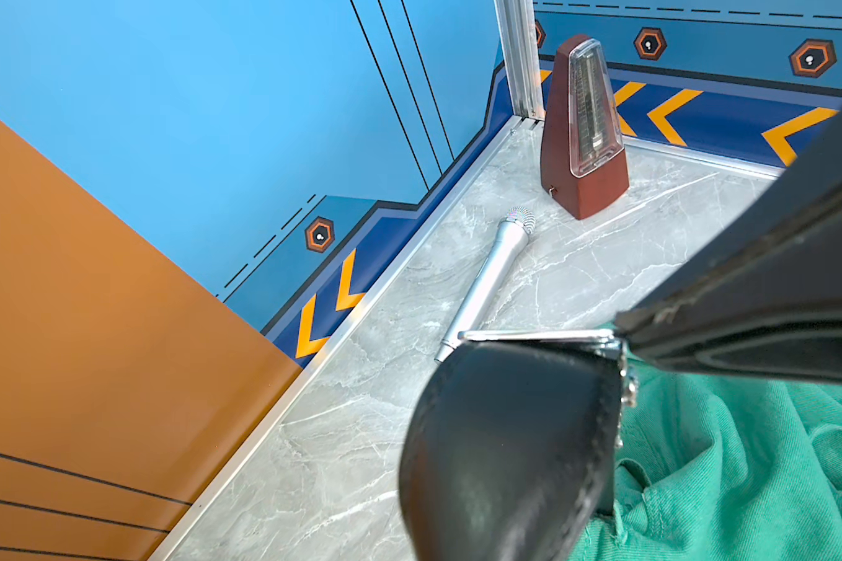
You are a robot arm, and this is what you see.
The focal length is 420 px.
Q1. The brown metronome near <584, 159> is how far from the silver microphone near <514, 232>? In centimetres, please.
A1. 12.6 centimetres

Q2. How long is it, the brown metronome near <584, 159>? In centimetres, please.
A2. 20.5 centimetres

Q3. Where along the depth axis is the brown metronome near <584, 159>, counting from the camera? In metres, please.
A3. 0.547 metres

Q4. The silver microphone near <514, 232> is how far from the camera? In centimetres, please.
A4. 56.2 centimetres

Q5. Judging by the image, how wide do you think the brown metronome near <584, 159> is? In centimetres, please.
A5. 9.6 centimetres

